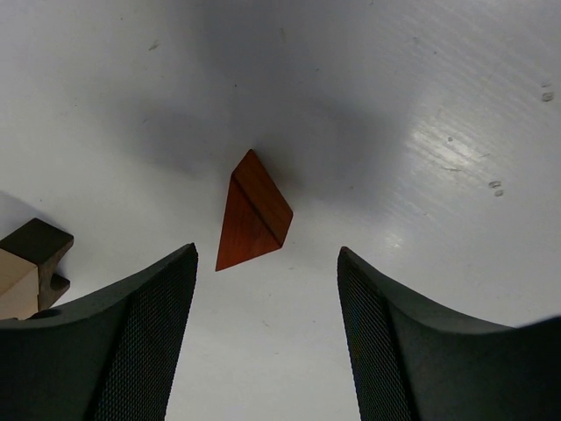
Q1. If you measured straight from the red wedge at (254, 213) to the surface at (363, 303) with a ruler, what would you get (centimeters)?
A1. roughly 7cm

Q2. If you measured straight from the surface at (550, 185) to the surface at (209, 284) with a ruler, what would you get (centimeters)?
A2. roughly 19cm

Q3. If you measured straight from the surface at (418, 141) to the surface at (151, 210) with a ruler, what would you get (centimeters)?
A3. roughly 15cm

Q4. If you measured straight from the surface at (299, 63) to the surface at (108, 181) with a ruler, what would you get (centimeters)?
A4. roughly 13cm

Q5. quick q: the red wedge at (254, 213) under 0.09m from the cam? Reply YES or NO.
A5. NO

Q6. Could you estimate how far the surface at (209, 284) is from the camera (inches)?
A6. roughly 9in

